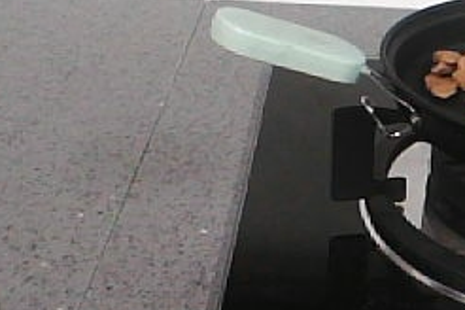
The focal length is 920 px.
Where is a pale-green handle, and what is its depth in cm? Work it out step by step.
Location: (275, 40)
Opposite edges: (213, 24), (364, 66)
Apparent size = sqrt((364 - 213)^2 + (66 - 24)^2) = 157 px
Physical size ≈ 6.3 cm
Distance from the camera = focal length * physical size / apparent size = 920 * 6.3 / 157 = 36.9 cm
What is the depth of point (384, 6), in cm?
70.2
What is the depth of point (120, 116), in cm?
54.1
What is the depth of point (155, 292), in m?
0.407
